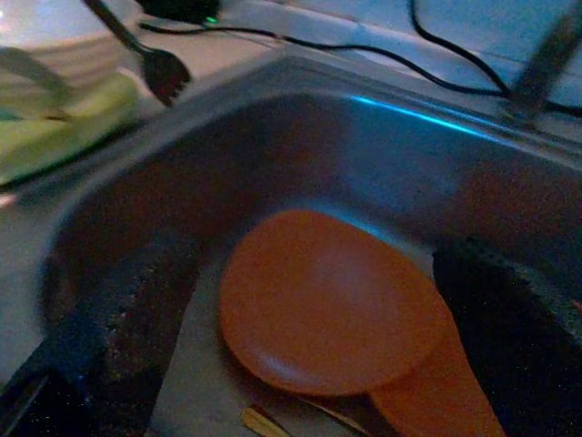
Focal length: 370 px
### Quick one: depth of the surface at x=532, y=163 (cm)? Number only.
31.8

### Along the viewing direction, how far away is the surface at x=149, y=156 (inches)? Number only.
10.5

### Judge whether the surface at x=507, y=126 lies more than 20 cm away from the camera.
Yes.

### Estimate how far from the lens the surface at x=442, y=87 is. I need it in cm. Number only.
39.3

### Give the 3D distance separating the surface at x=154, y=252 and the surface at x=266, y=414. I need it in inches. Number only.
10.7

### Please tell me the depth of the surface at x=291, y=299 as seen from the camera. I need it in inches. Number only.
14.0

